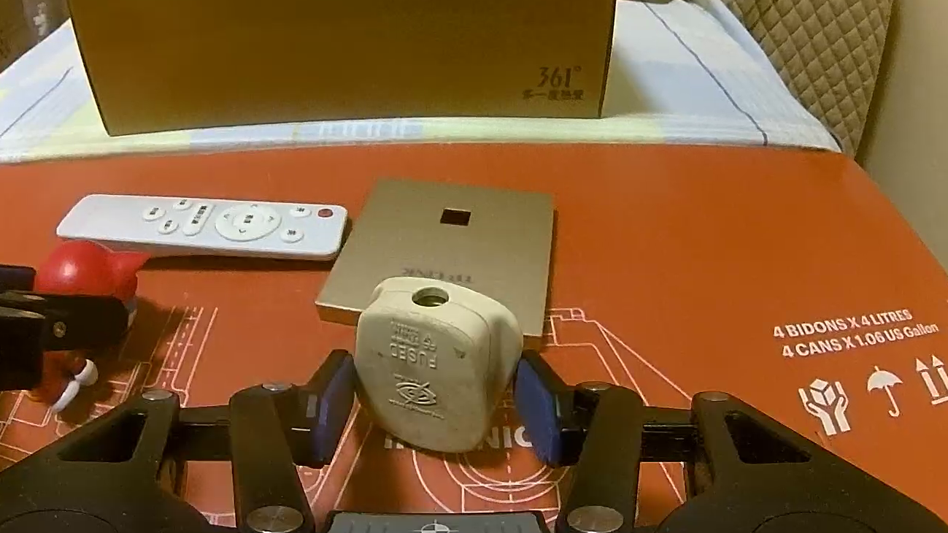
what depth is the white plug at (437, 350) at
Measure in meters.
0.125 m, roughly.

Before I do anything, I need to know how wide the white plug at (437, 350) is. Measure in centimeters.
3.9 cm wide.

